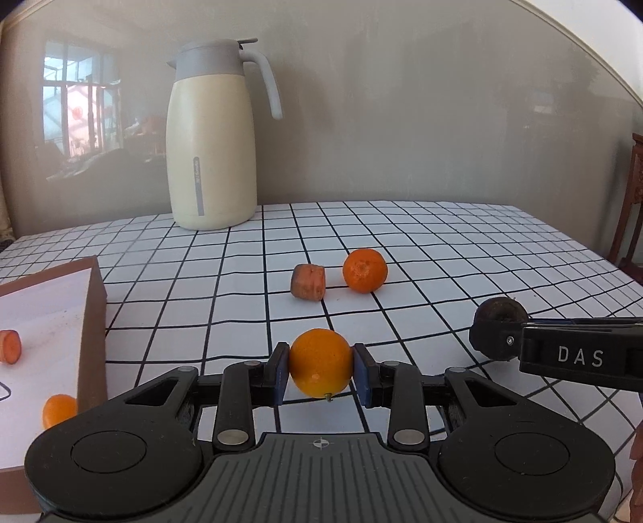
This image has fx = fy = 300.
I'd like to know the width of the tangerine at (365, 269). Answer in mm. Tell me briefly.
Probably around 38 mm.
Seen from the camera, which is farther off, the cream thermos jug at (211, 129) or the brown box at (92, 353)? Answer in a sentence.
The cream thermos jug is the farther one.
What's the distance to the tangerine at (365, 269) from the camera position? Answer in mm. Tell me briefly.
Roughly 253 mm from the viewpoint.
